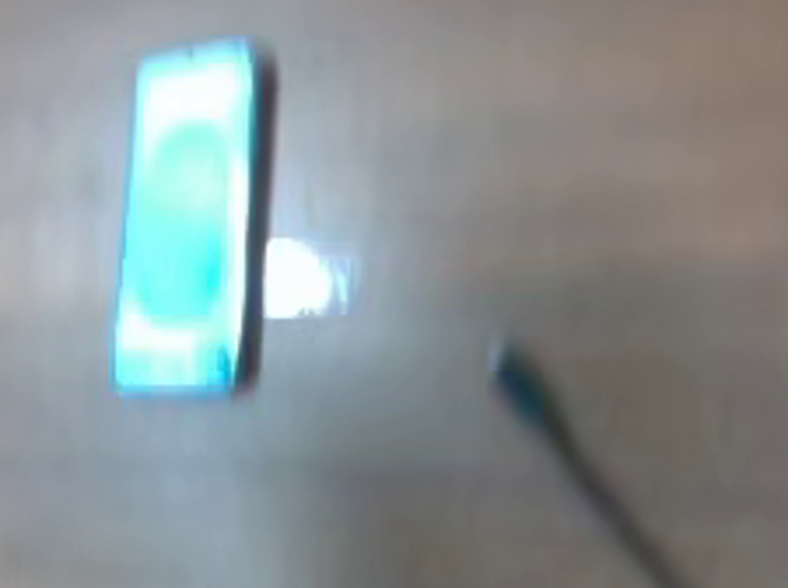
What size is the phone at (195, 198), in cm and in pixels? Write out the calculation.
Real span ≈ 15.1 cm
Edges: (181, 394), (207, 45)
Span in the image = sqrt((207 - 181)^2 + (394 - 45)^2) = 350 px
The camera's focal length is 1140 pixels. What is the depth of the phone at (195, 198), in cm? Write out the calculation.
Depth = focal length * real span / span in the image = 1140 * 15.1 / 350 = 49.2 cm
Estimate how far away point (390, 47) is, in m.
0.45
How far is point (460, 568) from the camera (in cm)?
39.0
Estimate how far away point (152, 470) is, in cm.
47.4
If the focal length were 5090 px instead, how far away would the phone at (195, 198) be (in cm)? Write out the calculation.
Depth = focal length * real span / span in the image = 5090 * 15.1 / 350 = 219.6 cm
